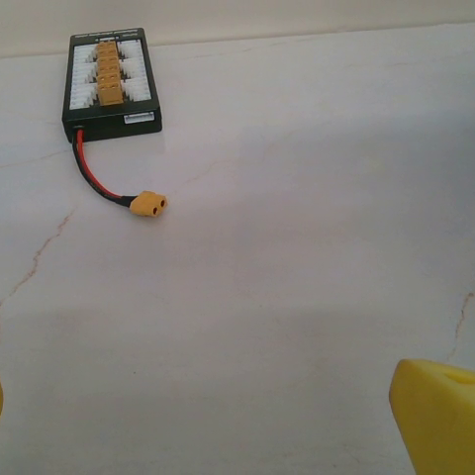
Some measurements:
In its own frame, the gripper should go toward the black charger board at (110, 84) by 0.058 m to the left and 0.050 m up.
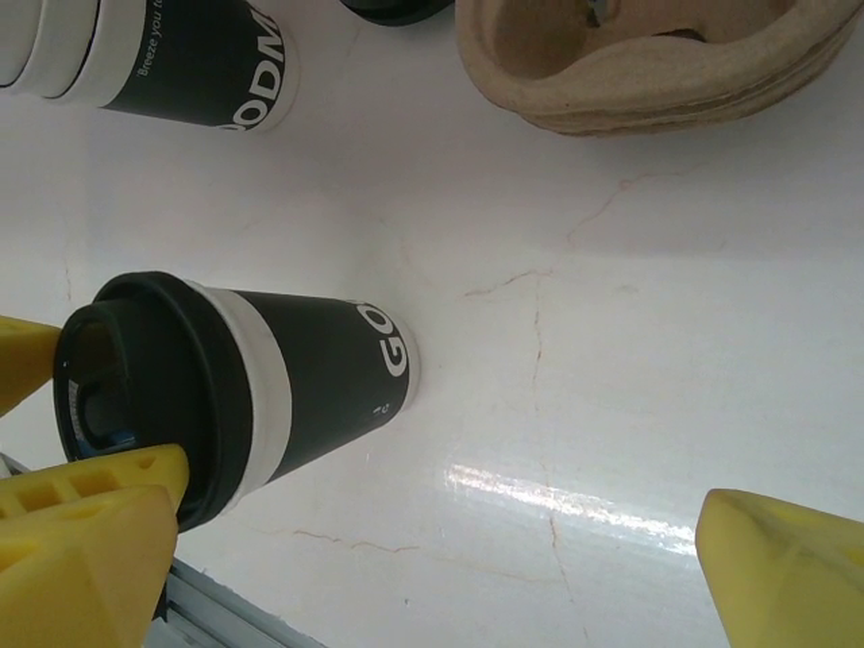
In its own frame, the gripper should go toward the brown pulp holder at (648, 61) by 0.053 m to the right and 0.072 m up.
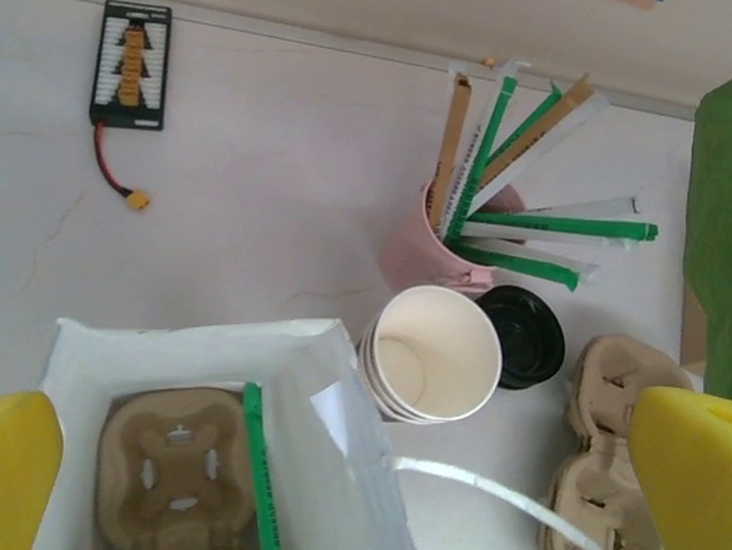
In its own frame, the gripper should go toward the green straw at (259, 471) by 0.053 m to the left and 0.255 m down.
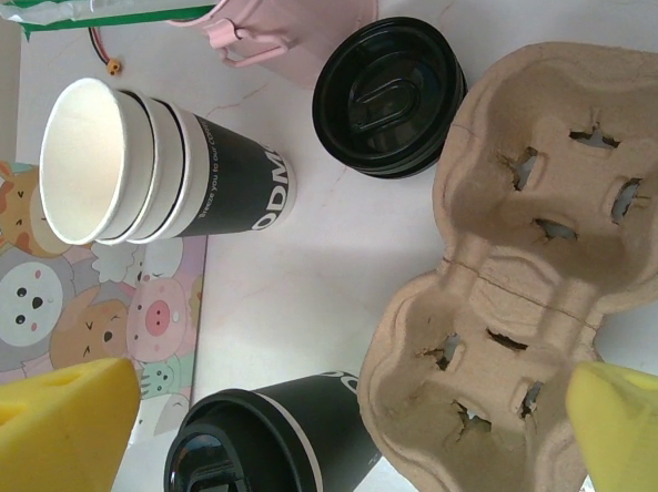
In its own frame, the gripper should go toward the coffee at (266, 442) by 0.038 m to the left and 0.100 m down.
